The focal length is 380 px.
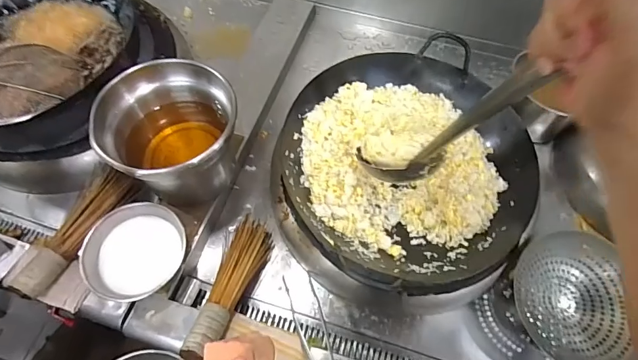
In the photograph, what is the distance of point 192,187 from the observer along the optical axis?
0.715 m

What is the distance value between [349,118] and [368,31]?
476mm

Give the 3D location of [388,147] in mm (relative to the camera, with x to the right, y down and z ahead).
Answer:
(116, -54, 630)

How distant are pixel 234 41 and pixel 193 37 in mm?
119

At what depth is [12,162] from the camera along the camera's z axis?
2.524ft

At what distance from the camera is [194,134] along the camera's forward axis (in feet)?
2.523

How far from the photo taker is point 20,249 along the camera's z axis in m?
0.718

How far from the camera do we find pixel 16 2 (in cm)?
84.0

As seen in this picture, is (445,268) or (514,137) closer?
(445,268)

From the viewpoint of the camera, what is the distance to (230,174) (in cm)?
81.8

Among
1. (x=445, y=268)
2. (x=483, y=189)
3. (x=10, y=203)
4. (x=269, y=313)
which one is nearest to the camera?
(x=445, y=268)

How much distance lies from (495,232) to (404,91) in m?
0.323

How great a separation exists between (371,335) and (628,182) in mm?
569

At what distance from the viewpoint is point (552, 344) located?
669mm

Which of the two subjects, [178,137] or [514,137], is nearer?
[514,137]

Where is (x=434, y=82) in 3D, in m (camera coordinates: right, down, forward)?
(0.231, -0.194, 0.755)

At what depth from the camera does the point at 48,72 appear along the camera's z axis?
767 mm

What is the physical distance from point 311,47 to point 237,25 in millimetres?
225

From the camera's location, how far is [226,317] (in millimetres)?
645

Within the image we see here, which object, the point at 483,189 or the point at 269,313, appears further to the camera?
the point at 269,313

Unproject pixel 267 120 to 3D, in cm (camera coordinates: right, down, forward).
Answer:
(-12.7, -14.6, 92.5)

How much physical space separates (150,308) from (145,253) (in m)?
0.098

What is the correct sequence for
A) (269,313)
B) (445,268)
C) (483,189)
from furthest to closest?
(269,313), (483,189), (445,268)
